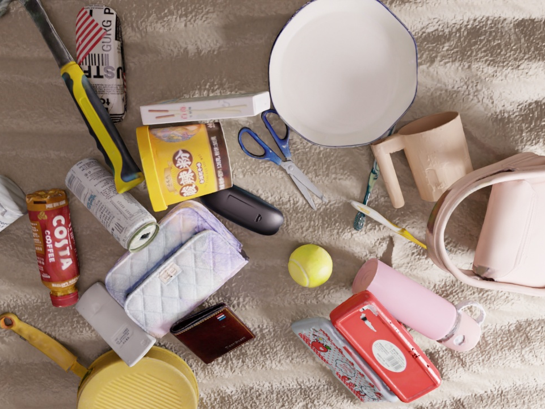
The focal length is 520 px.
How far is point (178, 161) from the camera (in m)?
0.666
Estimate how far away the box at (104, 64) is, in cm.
72.0
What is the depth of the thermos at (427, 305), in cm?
79.4
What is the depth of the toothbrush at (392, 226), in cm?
78.3
